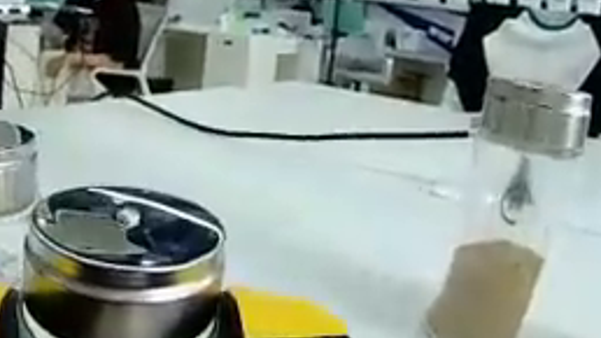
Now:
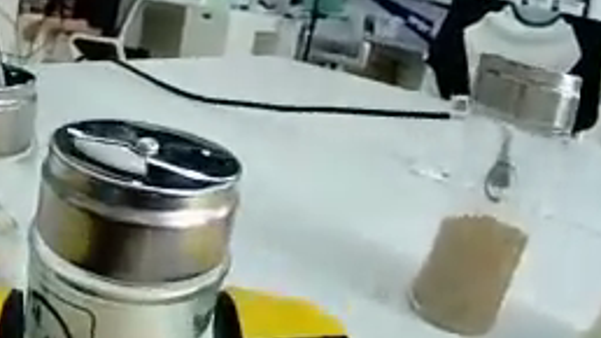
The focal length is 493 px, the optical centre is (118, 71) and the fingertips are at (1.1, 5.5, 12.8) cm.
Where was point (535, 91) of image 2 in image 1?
[544, 114]
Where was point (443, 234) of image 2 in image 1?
[458, 261]
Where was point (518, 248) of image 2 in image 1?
[534, 270]
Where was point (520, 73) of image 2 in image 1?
[528, 97]
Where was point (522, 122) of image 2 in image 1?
[533, 145]
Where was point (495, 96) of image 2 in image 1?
[503, 122]
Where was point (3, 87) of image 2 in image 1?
[4, 147]
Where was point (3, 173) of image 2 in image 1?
[8, 230]
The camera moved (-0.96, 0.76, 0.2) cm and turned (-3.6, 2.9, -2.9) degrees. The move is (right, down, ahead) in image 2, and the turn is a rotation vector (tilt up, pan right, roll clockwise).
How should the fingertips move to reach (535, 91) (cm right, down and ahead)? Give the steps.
In image 1: (544, 114)
Lens distortion: noticeable, but triangulation still works here
With the camera's turn undone = (544, 114) rotated by (3.6, -2.9, 2.9) degrees = (499, 102)
Parallax in x = 499 - 535 = -36 px
Pixels from centre = 499 - 118 = 381 px
Depth = (focal length * move right - pixels from centre * move ahead) / parallax = (493 * (-0.96) - 381 * 0.2) / (-36) = (-473.28 - 76.2) / (-36) = -549.48 / (-36) = 15.3 cm
Right of the camera: about 17.7 cm
Down from the camera: about 0.8 cm
From the fingertips = (right, down, depth) - fingertips = (17.7, 0.8, 15.3) - (1.1, 5.5, 12.8) = (16.6, -4.7, 2.5) cm
Between the fingers? no
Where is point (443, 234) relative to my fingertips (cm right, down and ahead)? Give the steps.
In image 1: (458, 261)
Lens distortion: too large to triangulate
Depth by eye: about 18.0 cm
Right of the camera: about 14.8 cm
Down from the camera: about 7.4 cm
From the fingertips = (right, down, depth) - fingertips = (14.8, 7.4, 18.0) - (1.1, 5.5, 12.8) = (13.7, 1.9, 5.2) cm
Between the fingers? no
